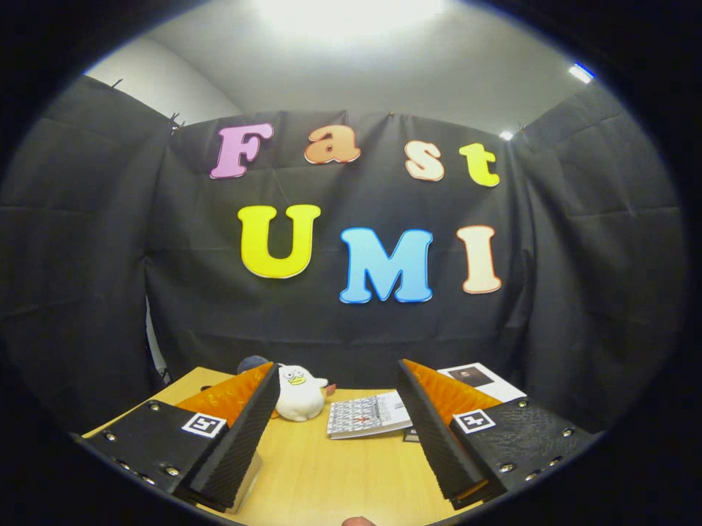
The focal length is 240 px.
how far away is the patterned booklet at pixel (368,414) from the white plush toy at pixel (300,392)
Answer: Around 19.9 centimeters
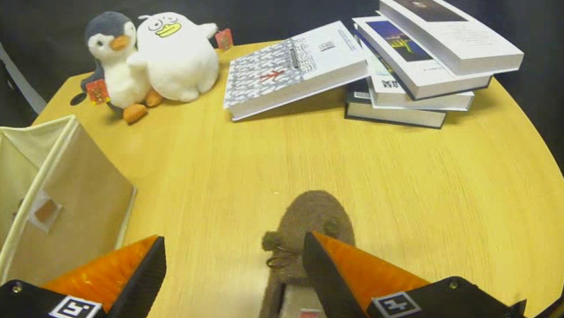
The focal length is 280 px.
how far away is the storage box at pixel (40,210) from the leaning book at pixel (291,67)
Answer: Around 43.7 centimeters
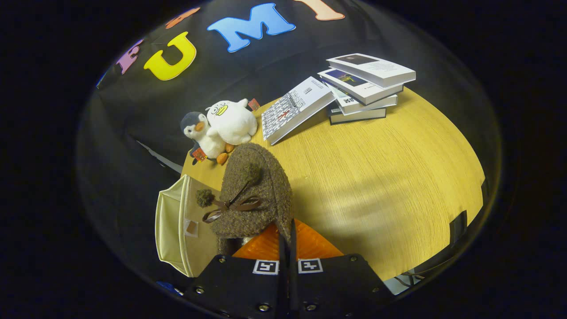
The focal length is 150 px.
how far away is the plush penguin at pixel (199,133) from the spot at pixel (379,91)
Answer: Around 56.4 centimeters
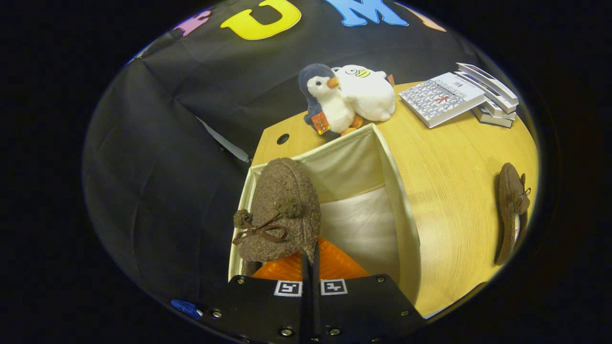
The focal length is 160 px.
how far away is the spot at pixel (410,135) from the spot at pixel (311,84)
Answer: Around 27.3 centimeters
